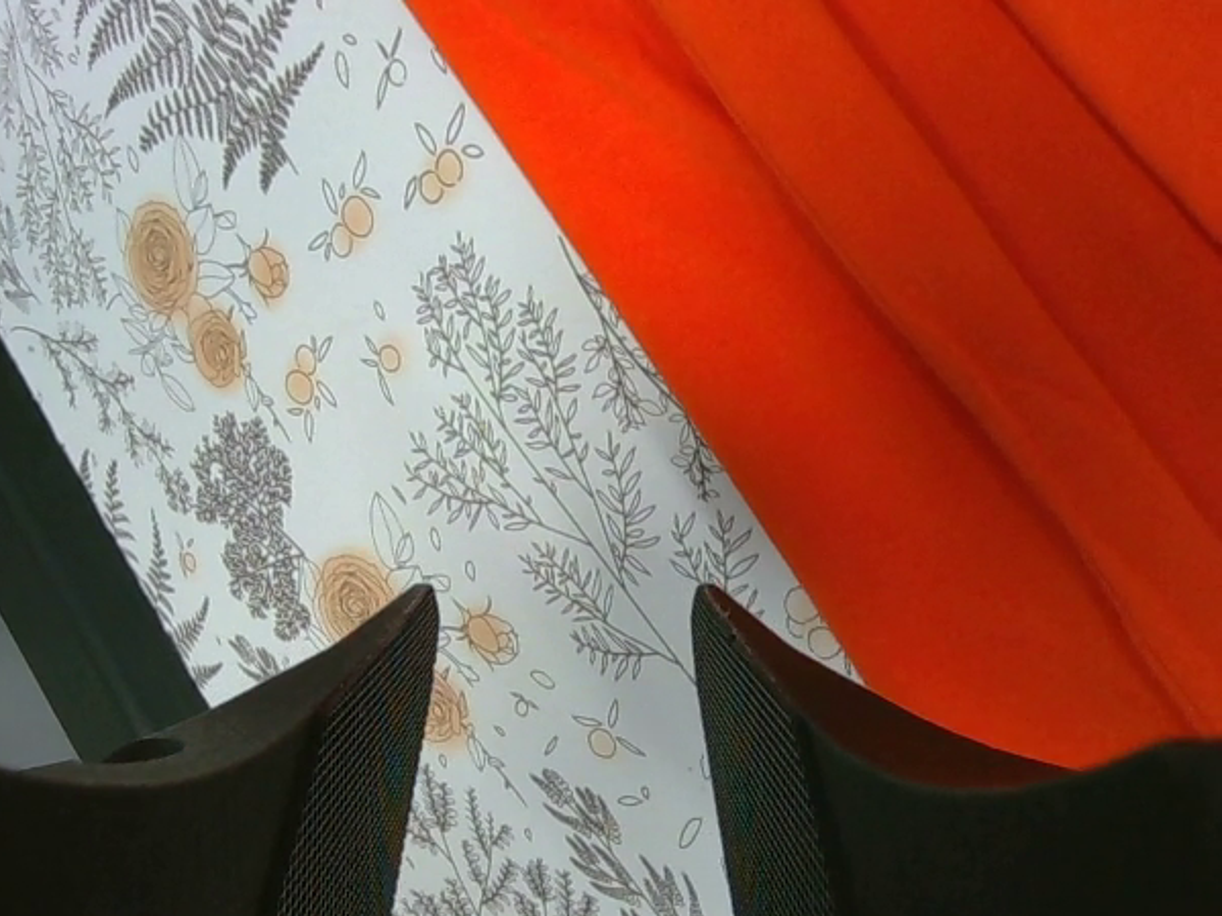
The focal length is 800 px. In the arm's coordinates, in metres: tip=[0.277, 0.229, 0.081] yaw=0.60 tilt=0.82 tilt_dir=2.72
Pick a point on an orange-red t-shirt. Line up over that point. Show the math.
Orange-red t-shirt: at (896, 268)
Going straight down, the gripper lands at: (694, 527)
Offset right in the picture ≈ 0.046 m
Offset up in the picture ≈ 0.062 m
Picture right, in the arm's axes = (cos(yaw), sin(yaw)) = (cos(0.60), sin(0.60)) = (0.825, 0.565)
Picture up, in the arm's axes = (-sin(yaw), cos(yaw)) = (-0.565, 0.825)
Move = offset right × picture right + offset up × picture up = 0.046 × (0.825, 0.565) + 0.062 × (-0.565, 0.825) = (0.003, 0.077) m
New position = tip + move = (0.277, 0.229) + (0.003, 0.077) = (0.280, 0.306) m
Length of the move = √(0.003² + 0.077²) = 0.077 m
Lined up before moving (within 0.02 m)? 0.077 ≥ 0.02, so no
